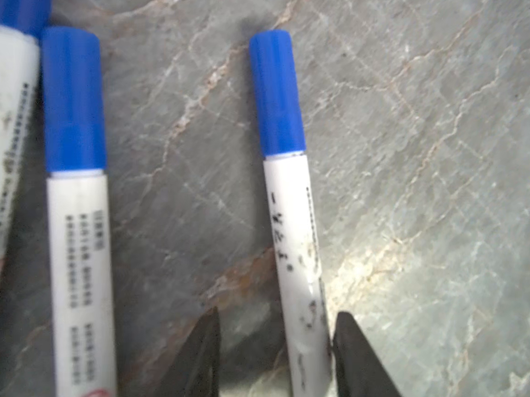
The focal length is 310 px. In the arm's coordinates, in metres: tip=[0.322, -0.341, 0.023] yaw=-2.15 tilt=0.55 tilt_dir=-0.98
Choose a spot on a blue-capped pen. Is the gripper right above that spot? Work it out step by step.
Blue-capped pen: at (293, 239)
Spot straight below the gripper: (260, 323)
Error right in the picture ≈ 0.007 m
Error up in the picture ≈ 0.027 m
Picture right, in the arm's axes = (cos(yaw), sin(yaw)) = (cos(-2.15), sin(-2.15)) = (-0.547, -0.837)
Picture up, in the arm's axes = (-sin(yaw), cos(yaw)) = (0.837, -0.547)
Move = error right * picture right + error up * picture up = 0.007 * (-0.547, -0.837) + 0.027 * (0.837, -0.547) = (0.019, -0.021) m
Goal = tip + move = (0.322, -0.341) + (0.019, -0.021) = (0.341, -0.362) m
Distance to move = sqrt(0.019^2 + (-0.021)^2) = 0.028 m
Lined up (within 0.02 m)? 0.028 >= 0.02, so no
